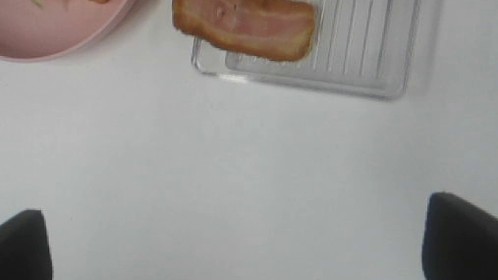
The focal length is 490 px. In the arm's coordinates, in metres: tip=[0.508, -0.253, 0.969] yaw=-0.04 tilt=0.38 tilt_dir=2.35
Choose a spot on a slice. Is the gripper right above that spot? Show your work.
Slice: at (249, 23)
Where the gripper would land: (313, 120)
Error right in the image ≈ -0.046 m
Error up in the image ≈ 0.067 m
Image right, in the arm's axes = (cos(yaw), sin(yaw)) = (cos(-0.04), sin(-0.04)) = (0.999, -0.040)
Image up, in the arm's axes = (-sin(yaw), cos(yaw)) = (0.040, 0.999)
Move = error right × image right + error up × image up = -0.046 × (0.999, -0.040) + 0.067 × (0.040, 0.999) = (-0.043, 0.069) m
New position = tip + move = (0.508, -0.253) + (-0.043, 0.069) = (0.465, -0.184) m
Distance to move = √((-0.043)² + 0.069²) = 0.081 m
Lined up (within 0.02 m)? 0.081 ≥ 0.02, so no
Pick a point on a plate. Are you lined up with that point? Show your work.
Plate: at (4, 24)
Where the gripper would land: (313, 120)
Error right in the image ≈ -0.255 m
Error up in the image ≈ 0.068 m
Image right, in the arm's axes = (cos(yaw), sin(yaw)) = (cos(-0.04), sin(-0.04)) = (0.999, -0.040)
Image up, in the arm's axes = (-sin(yaw), cos(yaw)) = (0.040, 0.999)
Move = error right × image right + error up × image up = -0.255 × (0.999, -0.040) + 0.068 × (0.040, 0.999) = (-0.252, 0.078) m
New position = tip + move = (0.508, -0.253) + (-0.252, 0.078) = (0.256, -0.175) m
Distance to move = √((-0.252)² + 0.078²) = 0.264 m
Lined up (within 0.02 m)? 0.264 ≥ 0.02, so no
